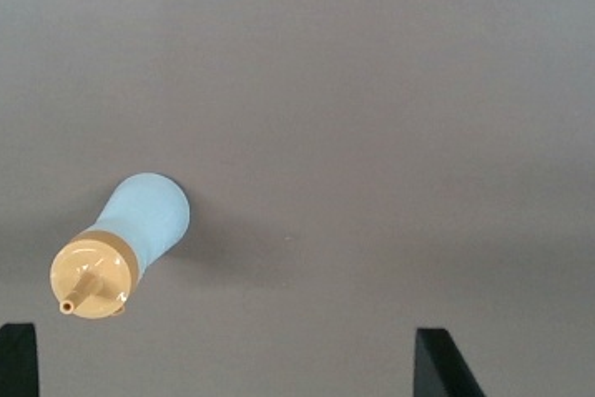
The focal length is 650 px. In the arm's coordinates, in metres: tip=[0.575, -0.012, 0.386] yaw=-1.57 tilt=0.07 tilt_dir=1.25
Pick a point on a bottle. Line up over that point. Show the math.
Bottle: pixel (97, 269)
Spot straight below the gripper: (285, 134)
Offset right in the picture ≈ -0.114 m
Offset up in the picture ≈ -0.063 m
Picture right, in the arm's axes = (cos(yaw), sin(yaw)) = (cos(-1.57), sin(-1.57)) = (0.001, -1.000)
Picture up, in the arm's axes = (-sin(yaw), cos(yaw)) = (1.000, 0.001)
Move = offset right × picture right + offset up × picture up = -0.114 × (0.001, -1.000) + (-0.063) × (1.000, 0.001) = (-0.063, 0.114) m
Target = tip + move = (0.575, -0.012) + (-0.063, 0.114) = (0.512, 0.102) m
Distance to move = √((-0.063)² + 0.114²) = 0.130 m
Lined up to begin with (within 0.02 m)? 0.130 ≥ 0.02, so no
